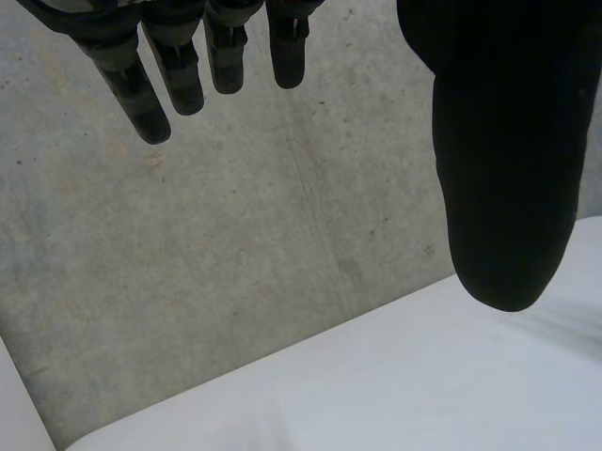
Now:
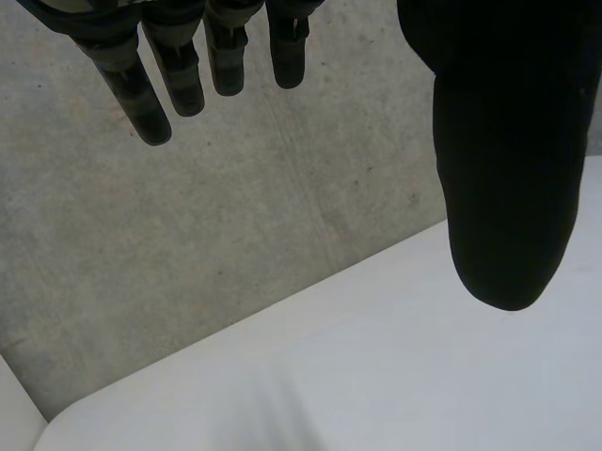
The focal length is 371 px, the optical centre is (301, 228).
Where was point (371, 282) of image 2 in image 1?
[382, 333]
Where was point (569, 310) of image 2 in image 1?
[581, 382]
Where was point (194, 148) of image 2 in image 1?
[219, 195]
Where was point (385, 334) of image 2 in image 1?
[394, 390]
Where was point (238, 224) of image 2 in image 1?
[256, 267]
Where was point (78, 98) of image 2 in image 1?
[118, 145]
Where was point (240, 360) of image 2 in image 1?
[250, 404]
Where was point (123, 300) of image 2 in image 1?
[142, 335]
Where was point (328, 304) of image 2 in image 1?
[339, 353]
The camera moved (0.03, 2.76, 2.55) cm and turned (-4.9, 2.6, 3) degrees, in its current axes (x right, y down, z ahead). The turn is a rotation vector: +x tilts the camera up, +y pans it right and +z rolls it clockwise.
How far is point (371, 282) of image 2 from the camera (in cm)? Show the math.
Same point in image 1: (382, 333)
Lens distortion: small
With the camera's turn undone = (382, 333) rotated by (4.9, -2.6, -3) degrees = (368, 295)
Disparity in y = 295 - 282 = 13 px
Pixels from centre = 295 - 228 = 67 px
Depth = (focal length * move down - pixels from centre * move ahead) / disparity = (371 * 2.76 - 67 * 2.55) / 13 = (1023.96 - 170.85) / 13 = 853.11 / 13 = 65.6 cm
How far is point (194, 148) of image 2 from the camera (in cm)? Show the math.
Same point in image 1: (219, 195)
Lens distortion: small
With the camera's turn undone = (219, 195) rotated by (4.9, -2.6, -3) degrees = (198, 167)
Disparity in y = 167 - 148 = 19 px
Pixels from centre = 167 - 228 = -61 px
Depth = (focal length * move down - pixels from centre * move ahead) / disparity = (371 * 2.76 - (-61) * 2.55) / 19 = (1023.96 - (-155.55)) / 19 = 1179.51 / 19 = 62.1 cm
